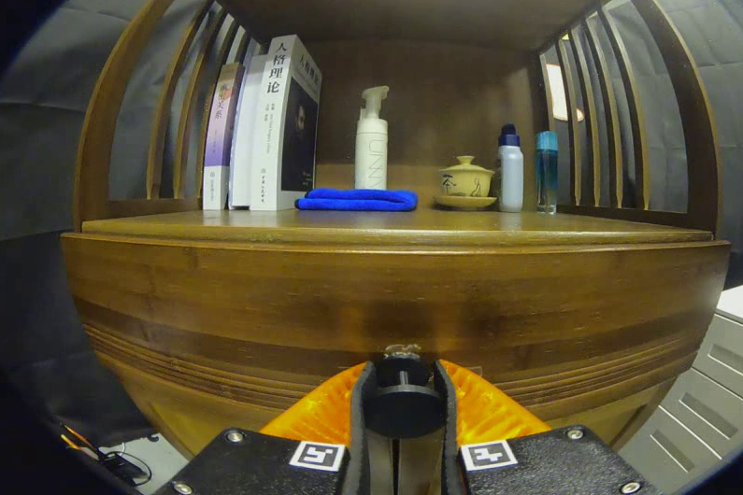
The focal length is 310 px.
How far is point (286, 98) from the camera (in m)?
0.316
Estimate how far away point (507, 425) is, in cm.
8.2
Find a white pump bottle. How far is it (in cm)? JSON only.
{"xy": [372, 126], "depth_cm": 38.3}
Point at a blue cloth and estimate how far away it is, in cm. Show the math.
Position in the image: (326, 199)
Edges: (301, 198), (417, 200)
Apparent span = sqrt((417 - 301)^2 + (200 - 198)^2) = 116 px
Actual span: about 14.0 cm
Distance from the camera = focal length * actual span / apparent span = 310 * 14.0 / 116 = 37.4 cm
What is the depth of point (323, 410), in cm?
9.8
